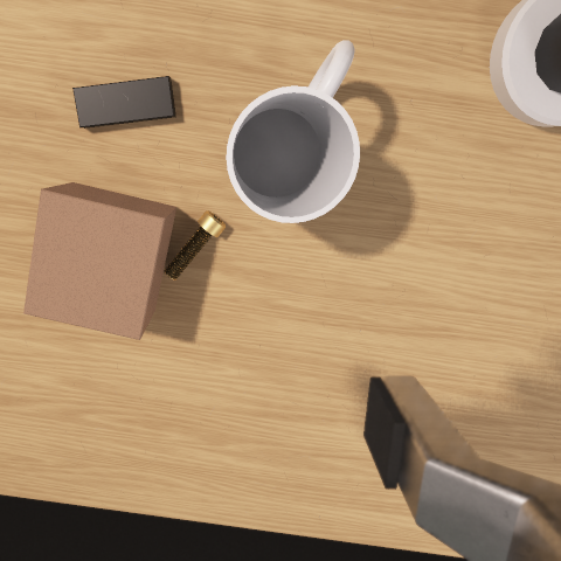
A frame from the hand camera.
Fingertips: closer than 0.39 meters to the bolt?
a: Yes
b: No
a
How far must I translate sideways so my jaws align with the block @ (124,102)?
a: right: 0.054 meters
b: left: 0.054 meters
b
Up or down in my own frame, to aim at the mug?
a: down
b: up
b
On the wrist camera, does the arm need to shift up or down to be pointed dead at the block @ (124,102)?
a: up
b: down
a
Is the box @ (97,258) left or right of the robot hand?
a: right
b: left
b
In your own frame, how far and which ways do you need to move to touch point (487,15)?
a: right: 0.187 meters, then up: 0.110 meters, then forward: 0.285 meters
b: right: 0.187 meters, then down: 0.110 meters, then forward: 0.285 meters
c: left: 0.187 meters, then up: 0.110 meters, then forward: 0.285 meters
d: left: 0.187 meters, then down: 0.110 meters, then forward: 0.285 meters
a
Quick one: fingertip distance to point (285,478)?
a: 0.743 meters
b: 0.357 meters
b
How far is the mug laterally from where the fingertips are?
a: left: 0.064 meters
b: right: 0.064 meters
b
